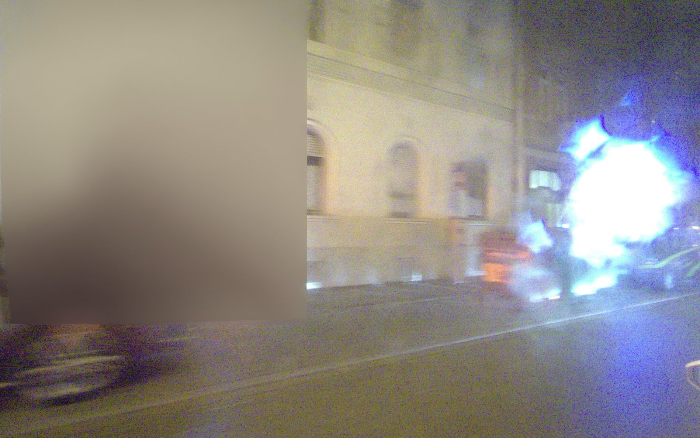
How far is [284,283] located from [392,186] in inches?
154

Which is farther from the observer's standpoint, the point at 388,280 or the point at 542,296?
the point at 388,280

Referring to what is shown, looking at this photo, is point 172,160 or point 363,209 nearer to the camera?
point 172,160

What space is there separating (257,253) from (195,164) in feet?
6.83

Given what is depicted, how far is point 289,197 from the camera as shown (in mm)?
8446

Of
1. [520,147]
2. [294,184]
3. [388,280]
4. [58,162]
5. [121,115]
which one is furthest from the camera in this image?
[520,147]

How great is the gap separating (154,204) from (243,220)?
5.46 feet

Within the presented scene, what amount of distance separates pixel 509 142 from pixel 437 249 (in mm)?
4633

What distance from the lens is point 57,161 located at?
5.98 metres

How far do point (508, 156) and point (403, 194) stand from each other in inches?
172

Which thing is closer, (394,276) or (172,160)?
(172,160)

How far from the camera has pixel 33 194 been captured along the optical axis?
583 cm

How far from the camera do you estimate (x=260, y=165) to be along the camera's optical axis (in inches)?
303

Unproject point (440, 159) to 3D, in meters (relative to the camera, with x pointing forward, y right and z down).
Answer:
(10.30, 2.56, -1.62)

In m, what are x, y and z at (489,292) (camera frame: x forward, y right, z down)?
(6.96, 2.69, 1.35)

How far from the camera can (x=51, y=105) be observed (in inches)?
235

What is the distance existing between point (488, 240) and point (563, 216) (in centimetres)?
849

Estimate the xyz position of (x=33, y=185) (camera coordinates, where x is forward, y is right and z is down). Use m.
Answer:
(5.82, -5.05, -0.51)

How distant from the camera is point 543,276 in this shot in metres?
6.43

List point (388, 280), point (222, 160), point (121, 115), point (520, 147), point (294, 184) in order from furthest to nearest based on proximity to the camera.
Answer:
point (520, 147) → point (388, 280) → point (294, 184) → point (222, 160) → point (121, 115)

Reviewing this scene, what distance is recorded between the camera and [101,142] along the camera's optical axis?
6289 millimetres

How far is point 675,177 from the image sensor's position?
61.1ft

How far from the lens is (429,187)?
10.1m
